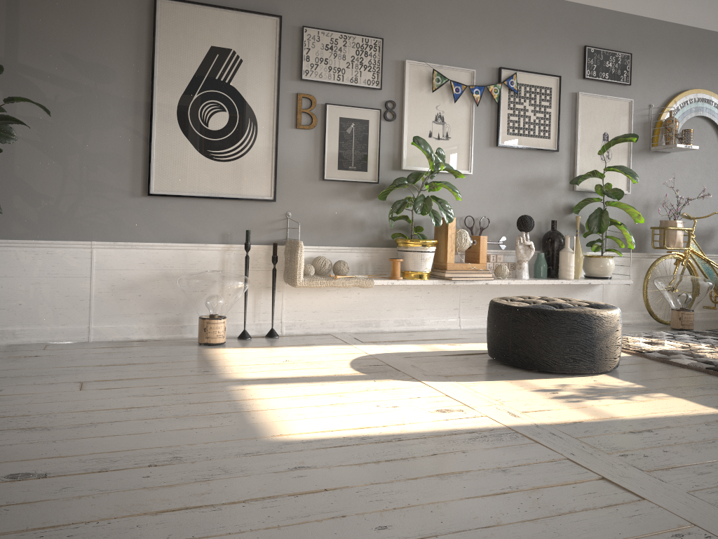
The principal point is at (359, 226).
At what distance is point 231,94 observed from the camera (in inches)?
158

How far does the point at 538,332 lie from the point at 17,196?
301 centimetres

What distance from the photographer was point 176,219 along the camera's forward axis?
3916 mm

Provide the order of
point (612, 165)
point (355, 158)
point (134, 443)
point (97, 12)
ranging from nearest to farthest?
1. point (134, 443)
2. point (97, 12)
3. point (355, 158)
4. point (612, 165)

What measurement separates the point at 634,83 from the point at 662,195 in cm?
100

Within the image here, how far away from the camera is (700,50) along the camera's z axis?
5.57 metres

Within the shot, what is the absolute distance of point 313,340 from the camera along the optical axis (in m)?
3.99

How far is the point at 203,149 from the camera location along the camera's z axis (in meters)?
3.95

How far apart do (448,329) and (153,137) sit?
2464 millimetres

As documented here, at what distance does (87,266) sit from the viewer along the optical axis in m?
3.73

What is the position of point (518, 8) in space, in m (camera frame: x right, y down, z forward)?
(1.25, -1.71, 4.85)

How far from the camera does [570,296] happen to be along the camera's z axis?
5059mm

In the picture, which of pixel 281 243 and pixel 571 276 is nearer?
pixel 281 243

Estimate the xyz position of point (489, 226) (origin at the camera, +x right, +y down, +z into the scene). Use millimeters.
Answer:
(1006, -6, 4770)

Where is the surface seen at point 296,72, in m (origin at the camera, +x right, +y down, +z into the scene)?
(-0.42, -1.04, 4.20)

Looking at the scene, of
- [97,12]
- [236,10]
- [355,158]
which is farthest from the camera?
[355,158]

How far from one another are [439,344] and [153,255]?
1.89m

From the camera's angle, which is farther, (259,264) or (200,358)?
(259,264)

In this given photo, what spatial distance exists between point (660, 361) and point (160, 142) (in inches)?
129

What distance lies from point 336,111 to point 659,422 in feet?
9.05

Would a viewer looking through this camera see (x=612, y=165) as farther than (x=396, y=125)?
Yes

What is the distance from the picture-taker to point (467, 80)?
4.66 meters

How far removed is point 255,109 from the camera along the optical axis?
160 inches
